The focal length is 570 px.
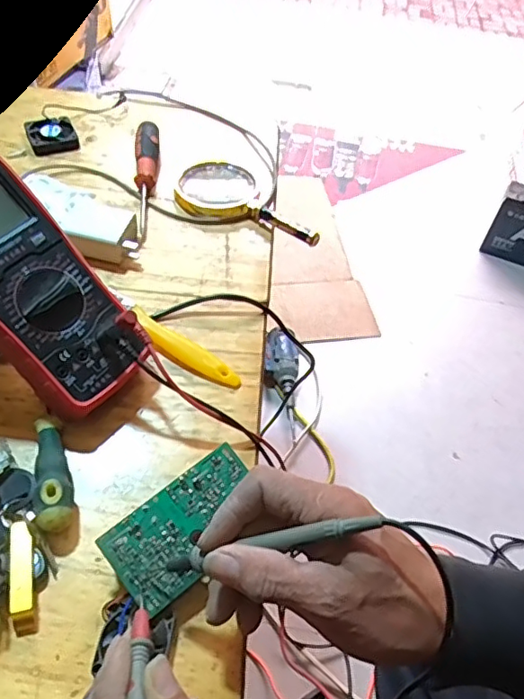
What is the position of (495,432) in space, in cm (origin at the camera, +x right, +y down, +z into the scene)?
(46.1, 16.3, 111.0)

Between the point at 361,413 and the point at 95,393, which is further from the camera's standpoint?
the point at 361,413

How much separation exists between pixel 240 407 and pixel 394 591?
0.199m

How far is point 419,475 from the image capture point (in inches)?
40.61

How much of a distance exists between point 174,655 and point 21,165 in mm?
501

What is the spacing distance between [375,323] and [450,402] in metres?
0.239

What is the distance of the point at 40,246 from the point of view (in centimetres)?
39.6

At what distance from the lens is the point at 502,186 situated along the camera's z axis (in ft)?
5.196

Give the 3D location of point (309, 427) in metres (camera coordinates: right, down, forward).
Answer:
(0.090, 0.148, 1.067)

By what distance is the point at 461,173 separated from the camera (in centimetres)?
167.1

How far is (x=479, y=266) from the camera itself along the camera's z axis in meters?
1.420

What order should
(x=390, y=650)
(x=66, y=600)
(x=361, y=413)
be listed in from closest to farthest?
(x=390, y=650) → (x=66, y=600) → (x=361, y=413)

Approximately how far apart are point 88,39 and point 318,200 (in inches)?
27.31

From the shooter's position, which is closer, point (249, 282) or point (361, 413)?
point (249, 282)

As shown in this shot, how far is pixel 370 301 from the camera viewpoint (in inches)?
51.33

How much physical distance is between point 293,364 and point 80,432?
28.17 inches

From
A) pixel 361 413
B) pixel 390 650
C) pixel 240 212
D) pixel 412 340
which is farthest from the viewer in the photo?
pixel 412 340

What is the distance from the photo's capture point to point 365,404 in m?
1.104

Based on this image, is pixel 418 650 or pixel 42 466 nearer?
pixel 418 650

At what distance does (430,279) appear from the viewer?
138.6 cm

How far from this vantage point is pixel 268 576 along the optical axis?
0.277 metres

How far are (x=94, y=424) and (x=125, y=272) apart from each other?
160 millimetres

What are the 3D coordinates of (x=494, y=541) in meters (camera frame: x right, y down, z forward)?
(0.390, 0.321, 0.940)
